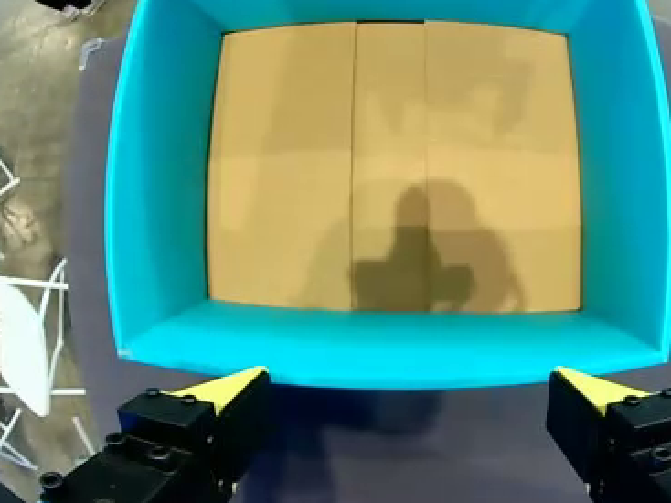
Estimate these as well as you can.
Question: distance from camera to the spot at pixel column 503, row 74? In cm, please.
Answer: The depth is 30.4 cm.

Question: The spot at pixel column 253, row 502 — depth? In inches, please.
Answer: That's 15.3 in.

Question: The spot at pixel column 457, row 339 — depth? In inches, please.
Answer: 10.1 in from the camera.

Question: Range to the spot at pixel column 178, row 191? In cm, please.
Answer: It's about 31.6 cm away.

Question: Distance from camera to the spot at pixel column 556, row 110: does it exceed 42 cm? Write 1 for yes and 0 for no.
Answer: 0

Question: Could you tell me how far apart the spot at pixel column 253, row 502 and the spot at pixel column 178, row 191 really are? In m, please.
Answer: My estimate is 0.355 m.

